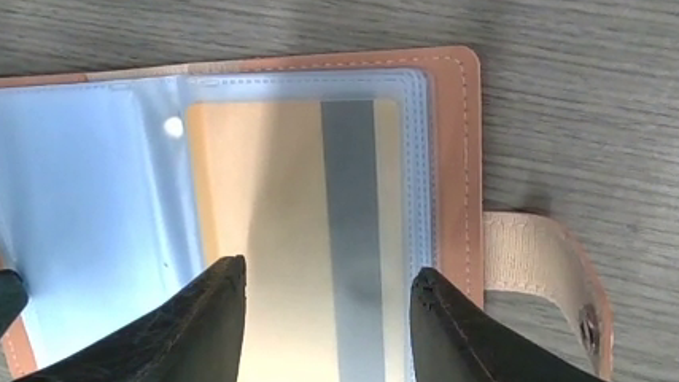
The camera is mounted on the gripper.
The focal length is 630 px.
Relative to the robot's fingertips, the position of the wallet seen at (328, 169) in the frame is higher.
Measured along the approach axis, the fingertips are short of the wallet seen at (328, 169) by 27 mm.
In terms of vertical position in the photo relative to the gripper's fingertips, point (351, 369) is further down.
